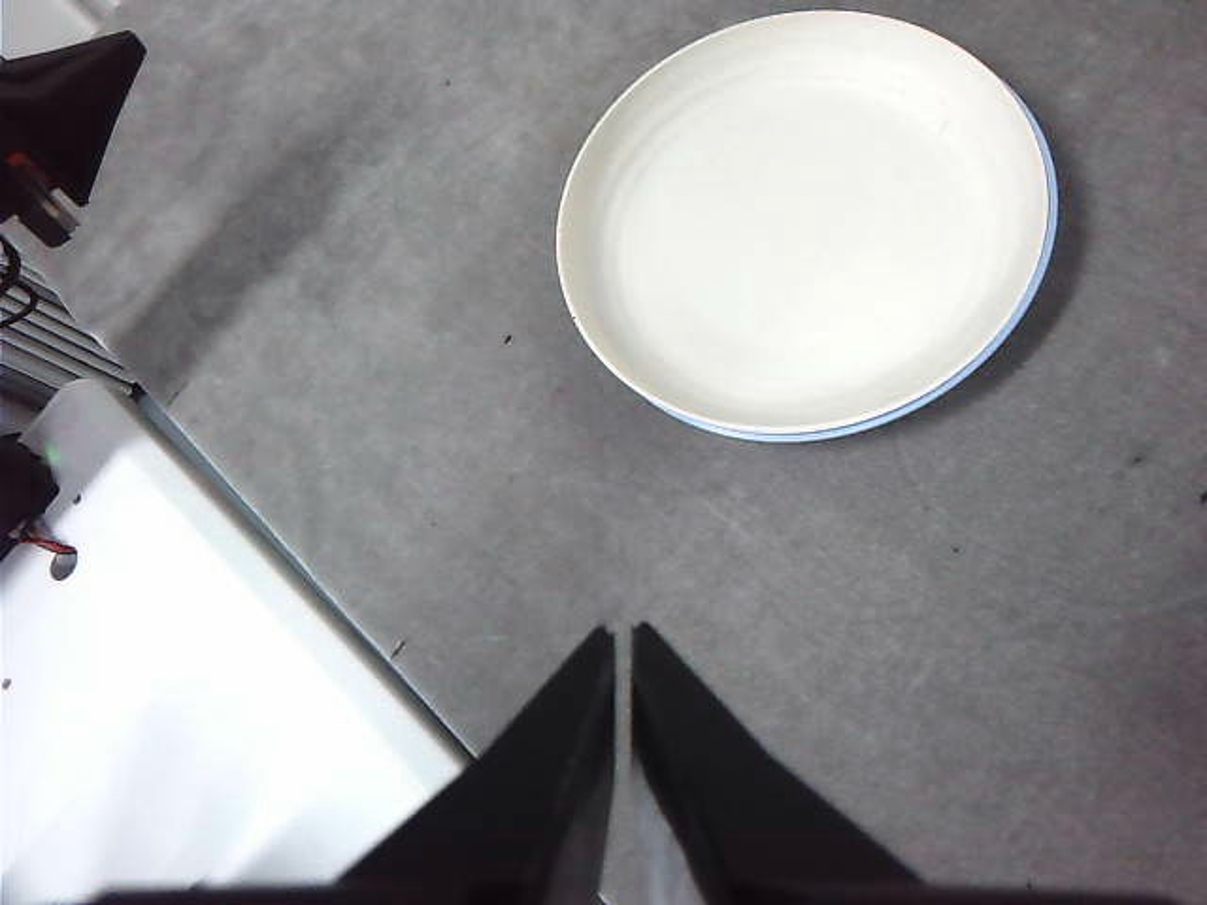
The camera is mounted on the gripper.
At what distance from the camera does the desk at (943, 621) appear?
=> ~316 millimeters
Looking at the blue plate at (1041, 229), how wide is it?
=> ~197 millimeters
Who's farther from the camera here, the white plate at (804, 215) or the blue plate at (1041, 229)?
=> the white plate
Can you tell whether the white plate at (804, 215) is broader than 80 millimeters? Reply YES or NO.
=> YES
